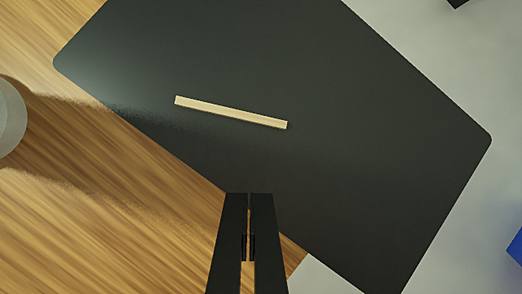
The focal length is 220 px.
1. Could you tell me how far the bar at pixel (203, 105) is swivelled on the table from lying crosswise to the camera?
12°
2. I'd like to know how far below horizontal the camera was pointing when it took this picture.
81°
